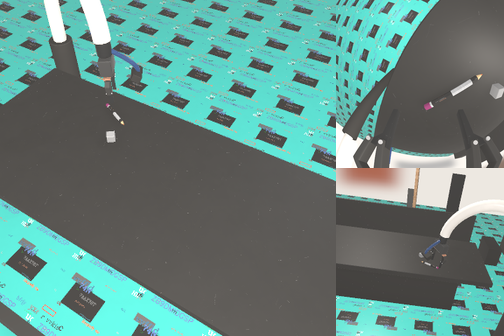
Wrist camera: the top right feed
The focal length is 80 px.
Determine if the end effector, advanced 2 centimetres along its pointing direction, would still be short of the cube. (yes/no) Answer: yes
How big is the gap between the gripper tips and the pencil? Answer: From the fingertips, the distance to the pencil comes to 5.3 centimetres.
Where is the cube left-right relative to the gripper fingers, and how far? Answer: In the left-right direction, the cube is displaced from the claw by 13.7 centimetres to the right.
